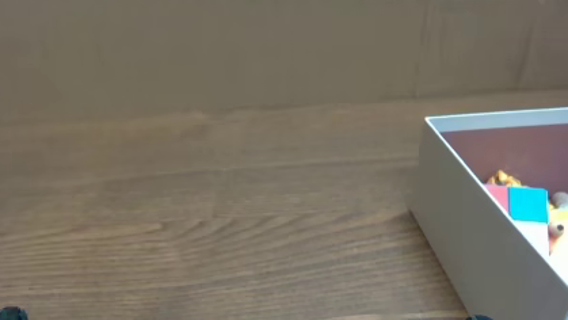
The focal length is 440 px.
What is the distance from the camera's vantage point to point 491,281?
27.6cm

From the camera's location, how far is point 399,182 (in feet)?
1.479

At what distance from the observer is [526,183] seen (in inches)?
16.02

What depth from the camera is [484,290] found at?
285 mm

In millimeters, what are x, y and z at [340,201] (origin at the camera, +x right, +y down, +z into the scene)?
(53, 40, 425)

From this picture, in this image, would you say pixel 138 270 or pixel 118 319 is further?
pixel 138 270

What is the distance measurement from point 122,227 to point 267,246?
13.7cm

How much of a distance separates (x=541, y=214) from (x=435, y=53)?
350 millimetres

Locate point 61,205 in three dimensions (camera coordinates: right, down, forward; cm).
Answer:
(-22.5, 4.6, 42.5)

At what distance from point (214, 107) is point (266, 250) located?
0.300m

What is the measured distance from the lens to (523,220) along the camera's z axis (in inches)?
12.14

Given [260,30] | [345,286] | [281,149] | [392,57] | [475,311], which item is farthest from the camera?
[392,57]

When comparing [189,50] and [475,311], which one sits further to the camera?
[189,50]

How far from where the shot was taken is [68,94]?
0.582 meters

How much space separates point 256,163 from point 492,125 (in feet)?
0.763

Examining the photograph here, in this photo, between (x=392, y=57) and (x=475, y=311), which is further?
(x=392, y=57)

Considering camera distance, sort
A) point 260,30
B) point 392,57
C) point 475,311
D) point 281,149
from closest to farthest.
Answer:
point 475,311 → point 281,149 → point 260,30 → point 392,57

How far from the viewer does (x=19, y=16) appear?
20.65 inches

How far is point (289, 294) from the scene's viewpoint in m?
0.323

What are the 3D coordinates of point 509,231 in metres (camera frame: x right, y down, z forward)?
(0.124, 0.040, 0.253)

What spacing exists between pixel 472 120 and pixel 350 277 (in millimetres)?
160

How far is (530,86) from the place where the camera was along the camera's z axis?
0.648 meters

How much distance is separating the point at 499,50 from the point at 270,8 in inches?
12.33
